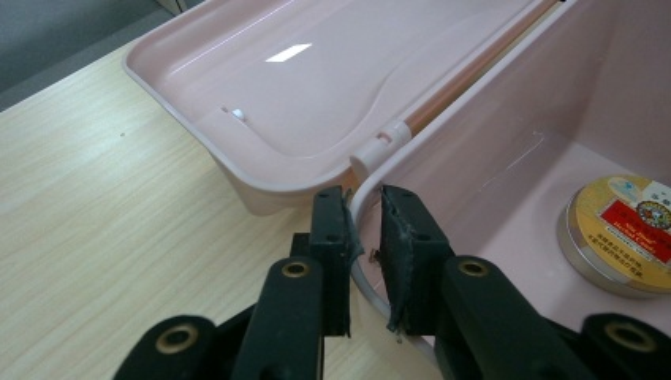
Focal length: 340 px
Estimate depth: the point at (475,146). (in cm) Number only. 17.6
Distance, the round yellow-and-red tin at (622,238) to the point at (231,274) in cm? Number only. 23.8
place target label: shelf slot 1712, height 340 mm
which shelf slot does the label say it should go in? it should go in shelf slot 1712.
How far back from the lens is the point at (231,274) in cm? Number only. 22.5
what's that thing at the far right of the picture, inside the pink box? it's a small round tin with a yellow and red label.
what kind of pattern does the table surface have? it has a light wood grain pattern with fine streaks.
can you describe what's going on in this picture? a black two-fingered gripper is reaching over the rim of a pale pink plastic box on a light wooden table. the box looks open, with a shallow pink tray-like part on the left and a deeper section on the right. a small round tin sits inside the deeper section.
